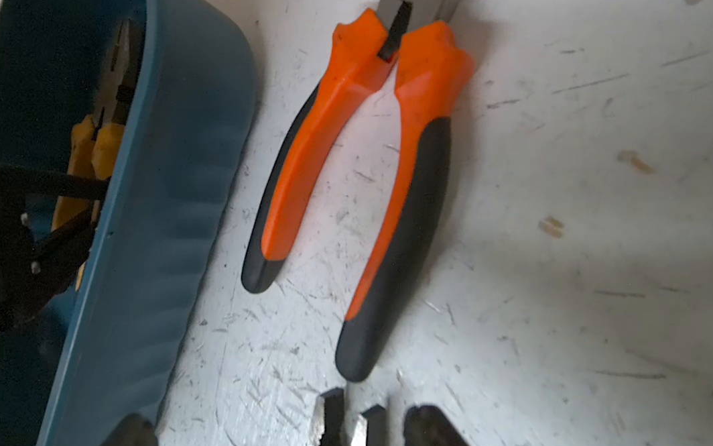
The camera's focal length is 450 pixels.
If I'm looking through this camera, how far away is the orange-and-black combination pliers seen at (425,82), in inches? Roughly 5.3 inches
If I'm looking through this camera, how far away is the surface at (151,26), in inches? Roughly 5.2 inches
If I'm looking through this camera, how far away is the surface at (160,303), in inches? Roughly 7.0 inches
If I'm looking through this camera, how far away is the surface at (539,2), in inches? Roughly 5.5 inches
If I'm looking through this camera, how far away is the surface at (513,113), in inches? Roughly 5.6 inches
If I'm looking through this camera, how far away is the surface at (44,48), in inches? Roughly 8.9 inches
